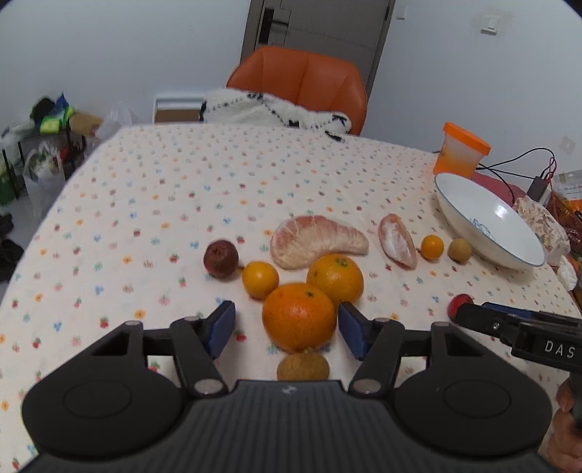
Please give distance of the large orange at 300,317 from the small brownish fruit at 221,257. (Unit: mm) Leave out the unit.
69
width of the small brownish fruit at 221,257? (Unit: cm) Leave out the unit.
2.4
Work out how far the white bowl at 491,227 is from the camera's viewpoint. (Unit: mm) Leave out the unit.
327
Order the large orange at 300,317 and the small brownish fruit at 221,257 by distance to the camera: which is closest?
large orange
